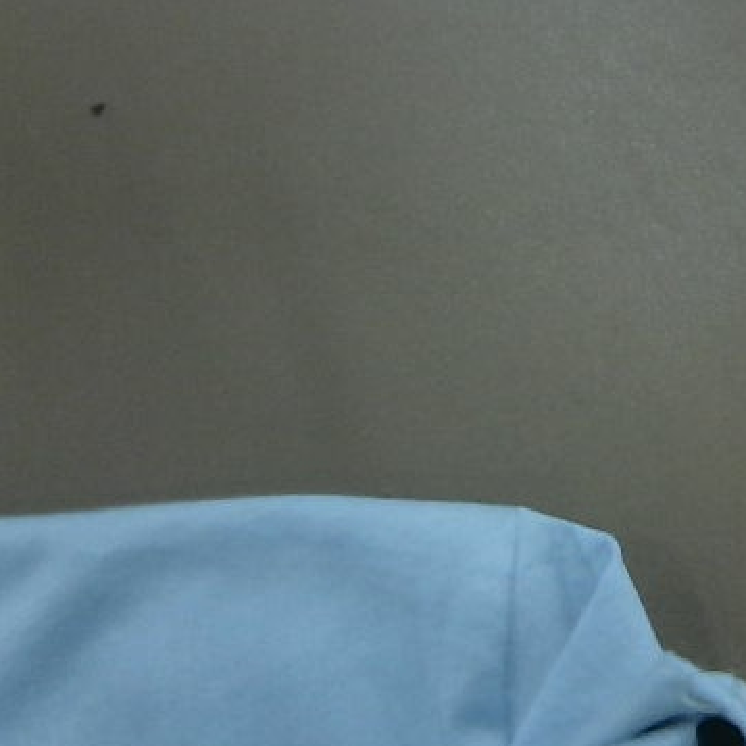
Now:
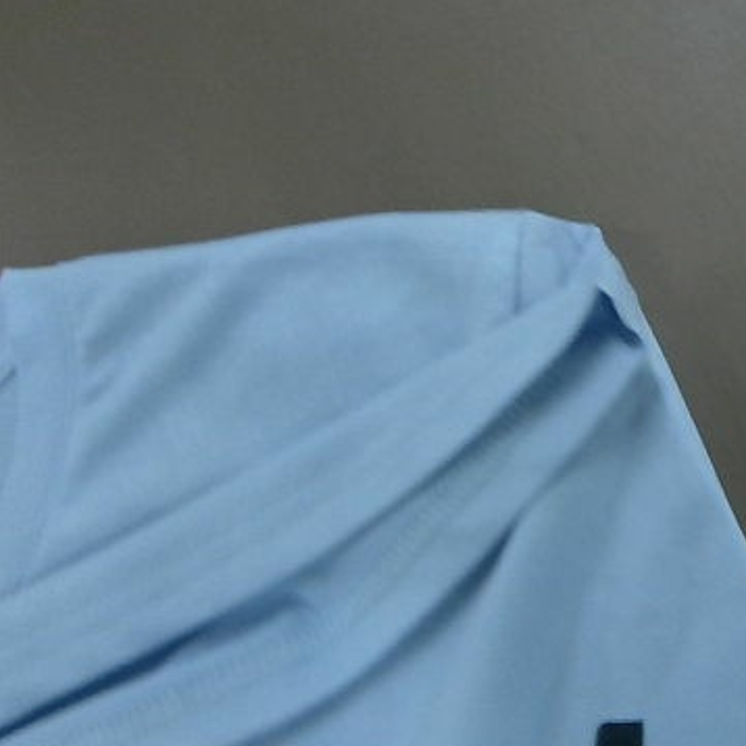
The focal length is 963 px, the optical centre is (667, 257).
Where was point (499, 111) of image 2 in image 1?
[485, 364]
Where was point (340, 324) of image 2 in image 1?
[245, 654]
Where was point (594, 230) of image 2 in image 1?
[608, 540]
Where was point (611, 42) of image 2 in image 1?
[635, 289]
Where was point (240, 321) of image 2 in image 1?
[93, 640]
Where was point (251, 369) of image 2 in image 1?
[103, 717]
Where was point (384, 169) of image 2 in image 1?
[323, 430]
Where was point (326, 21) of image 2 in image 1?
[253, 213]
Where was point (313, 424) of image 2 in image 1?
out of view
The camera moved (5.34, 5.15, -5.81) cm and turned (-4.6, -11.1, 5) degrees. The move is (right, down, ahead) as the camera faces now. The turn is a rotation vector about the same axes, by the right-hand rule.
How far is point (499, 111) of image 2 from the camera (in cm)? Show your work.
Same point in image 1: (485, 364)
Lens distortion: small
Corrected for the turn = (485, 364) rotated by (4.6, 11.1, -5) degrees = (680, 292)
Shift in x = 680 - 499 = 181 px
Pixels from centre = 680 - 667 = 13 px
Depth = (focal length × move right - pixels from centre × move ahead) / shift = (963 × 5.34 - 13 × (-5.81)) / 181 = (5142.42 - (-75.53)) / 181 = 5217.95 / 181 = 28.8 cm
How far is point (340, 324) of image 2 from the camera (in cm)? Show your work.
Same point in image 1: (245, 654)
Lens distortion: small
Corrected for the turn = (245, 654) rotated by (4.6, 11.1, -5) degrees = (490, 571)
Shift in y = 571 - 324 = 247 px
Pixels from centre = 571 - 257 = 314 px
Depth = (focal length × move down - pixels from centre × move ahead) / shift = (963 × 5.15 - 314 × (-5.81)) / 247 = (4959.45 - (-1824.34)) / 247 = 6783.79 / 247 = 27.5 cm
